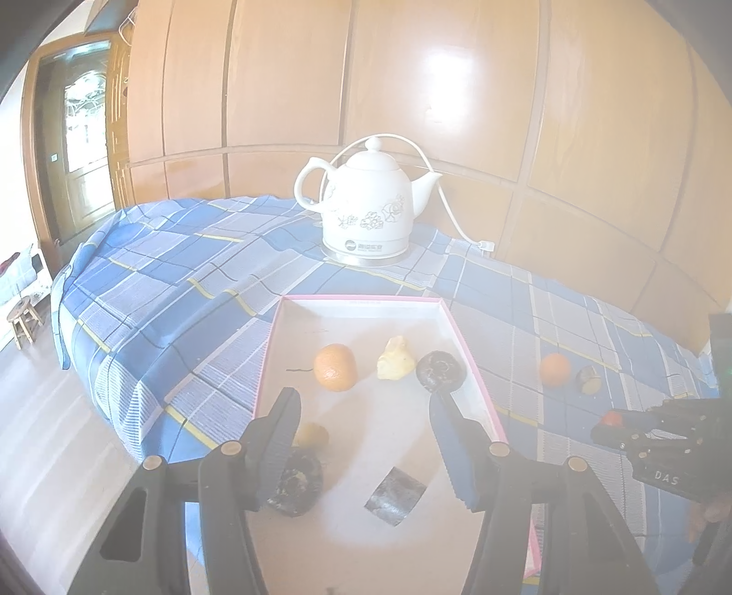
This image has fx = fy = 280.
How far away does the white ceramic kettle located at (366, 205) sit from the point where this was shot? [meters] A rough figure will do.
0.38 m
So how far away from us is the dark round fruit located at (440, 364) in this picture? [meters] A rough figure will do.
0.25 m
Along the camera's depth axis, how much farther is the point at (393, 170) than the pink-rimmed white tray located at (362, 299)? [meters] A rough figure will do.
0.07 m
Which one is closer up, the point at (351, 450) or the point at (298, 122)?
the point at (351, 450)
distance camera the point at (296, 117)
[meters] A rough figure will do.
0.52 m
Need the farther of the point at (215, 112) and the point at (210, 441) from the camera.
the point at (215, 112)
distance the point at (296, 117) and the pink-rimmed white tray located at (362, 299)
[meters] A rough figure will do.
0.52 m
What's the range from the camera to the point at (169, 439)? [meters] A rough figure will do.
0.19 m
